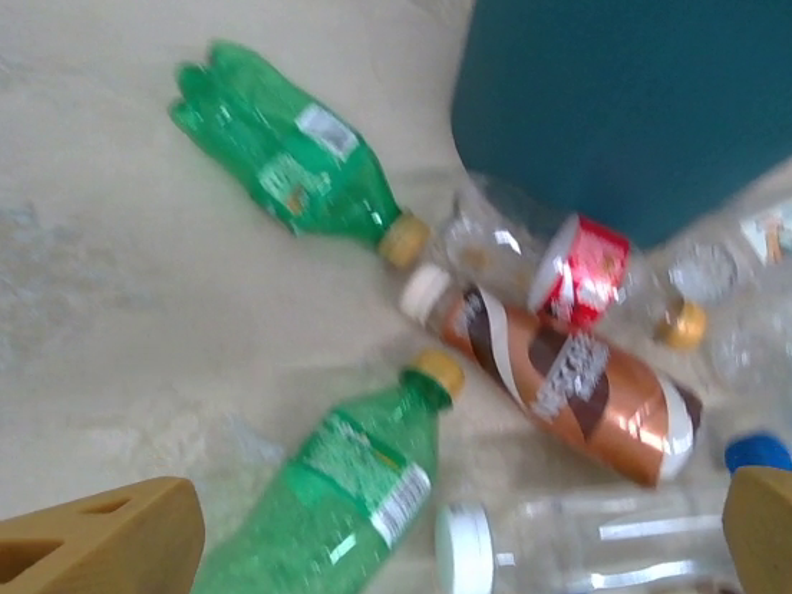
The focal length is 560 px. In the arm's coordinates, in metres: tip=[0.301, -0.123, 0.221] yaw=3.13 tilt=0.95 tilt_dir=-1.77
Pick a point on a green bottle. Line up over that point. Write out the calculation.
Green bottle: pixel (323, 518)
Where the gripper would land: (364, 541)
Gap right in the picture ≈ -0.017 m
Gap up in the picture ≈ 0.008 m
Picture right, in the arm's axes = (cos(yaw), sin(yaw)) = (cos(3.13), sin(3.13)) = (-1.000, 0.012)
Picture up, in the arm's axes = (-sin(yaw), cos(yaw)) = (-0.012, -1.000)
Move = gap right × picture right + gap up × picture up = -0.017 × (-1.000, 0.012) + 0.008 × (-0.012, -1.000) = (0.017, -0.008) m
New position = tip + move = (0.301, -0.123) + (0.017, -0.008) = (0.318, -0.131) m
Distance to move = √(0.017² + (-0.008)²) = 0.019 m
Lined up before the move (within 0.02 m)? 0.019 < 0.02, so yes
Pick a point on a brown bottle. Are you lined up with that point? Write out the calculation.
Brown bottle: pixel (581, 389)
Where the gripper would land: (364, 541)
Gap right in the picture ≈ 0.099 m
Gap up in the picture ≈ 0.069 m
Picture right, in the arm's axes = (cos(yaw), sin(yaw)) = (cos(3.13), sin(3.13)) = (-1.000, 0.012)
Picture up, in the arm's axes = (-sin(yaw), cos(yaw)) = (-0.012, -1.000)
Move = gap right × picture right + gap up × picture up = 0.099 × (-1.000, 0.012) + 0.069 × (-0.012, -1.000) = (-0.100, -0.068) m
New position = tip + move = (0.301, -0.123) + (-0.100, -0.068) = (0.201, -0.191) m
Distance to move = √((-0.100)² + (-0.068)²) = 0.121 m
Lined up (within 0.02 m)? 0.121 ≥ 0.02, so no
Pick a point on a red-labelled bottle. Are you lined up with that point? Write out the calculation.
Red-labelled bottle: pixel (581, 269)
Where the gripper would land: (364, 541)
Gap right in the picture ≈ 0.101 m
Gap up in the picture ≈ 0.131 m
Picture right, in the arm's axes = (cos(yaw), sin(yaw)) = (cos(3.13), sin(3.13)) = (-1.000, 0.012)
Picture up, in the arm's axes = (-sin(yaw), cos(yaw)) = (-0.012, -1.000)
Move = gap right × picture right + gap up × picture up = 0.101 × (-1.000, 0.012) + 0.131 × (-0.012, -1.000) = (-0.103, -0.130) m
New position = tip + move = (0.301, -0.123) + (-0.103, -0.130) = (0.198, -0.253) m
Distance to move = √((-0.103)² + (-0.130)²) = 0.166 m
Lined up (within 0.02 m)? 0.166 ≥ 0.02, so no
